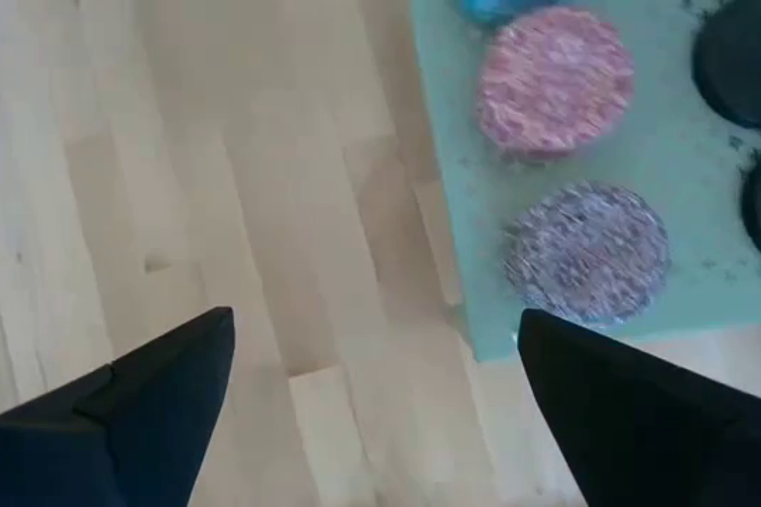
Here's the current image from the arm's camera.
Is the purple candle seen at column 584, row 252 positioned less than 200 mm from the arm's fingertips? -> Yes.
